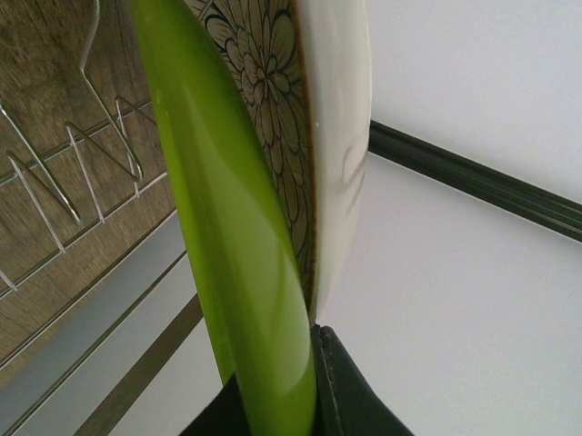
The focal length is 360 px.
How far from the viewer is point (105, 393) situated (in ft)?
0.98

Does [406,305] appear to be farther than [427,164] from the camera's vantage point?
No

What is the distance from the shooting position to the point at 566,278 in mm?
391

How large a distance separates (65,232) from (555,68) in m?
0.44

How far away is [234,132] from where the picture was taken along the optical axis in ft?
0.22

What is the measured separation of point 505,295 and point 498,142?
6.97 inches

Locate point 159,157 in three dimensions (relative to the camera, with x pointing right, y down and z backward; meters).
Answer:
(-0.106, -0.049, -0.288)

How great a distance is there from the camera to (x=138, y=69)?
233mm

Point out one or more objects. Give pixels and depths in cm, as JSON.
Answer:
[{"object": "green plate", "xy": [236, 272], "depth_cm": 6.7}]

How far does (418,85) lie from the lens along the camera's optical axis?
0.41 meters

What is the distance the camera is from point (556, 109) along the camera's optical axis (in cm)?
35.8

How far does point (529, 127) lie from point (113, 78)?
0.41 meters

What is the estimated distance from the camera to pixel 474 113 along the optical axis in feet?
1.33

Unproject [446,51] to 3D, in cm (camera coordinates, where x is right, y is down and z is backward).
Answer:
(16.7, -17.7, -37.3)

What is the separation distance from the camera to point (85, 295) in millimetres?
283

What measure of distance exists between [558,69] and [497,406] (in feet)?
1.04

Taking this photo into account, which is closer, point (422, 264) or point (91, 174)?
point (91, 174)

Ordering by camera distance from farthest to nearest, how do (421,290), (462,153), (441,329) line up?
1. (462,153)
2. (421,290)
3. (441,329)
